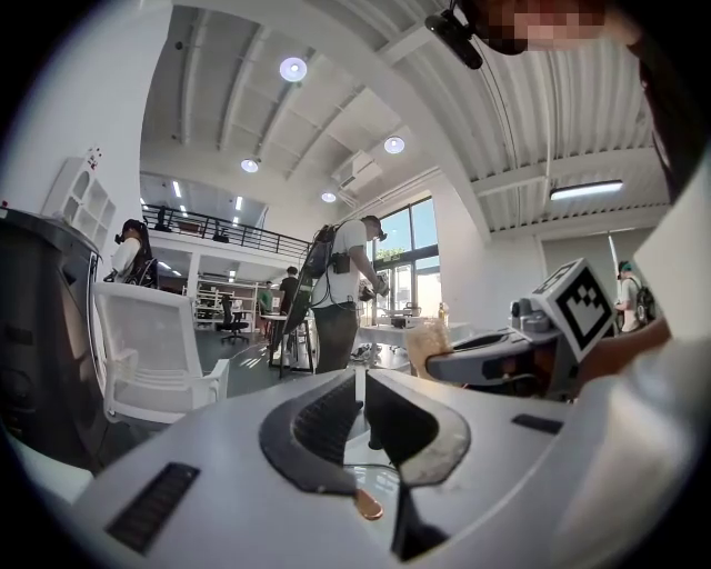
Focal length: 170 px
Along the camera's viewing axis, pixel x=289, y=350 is 10.1 ft out.
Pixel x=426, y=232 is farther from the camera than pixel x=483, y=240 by 4.7 ft.
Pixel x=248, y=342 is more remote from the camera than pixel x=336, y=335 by 7.8 ft.
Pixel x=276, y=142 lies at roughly 12.9 ft from the camera.
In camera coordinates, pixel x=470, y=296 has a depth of 10.6 ft.
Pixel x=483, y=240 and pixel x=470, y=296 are 4.0 ft apart.
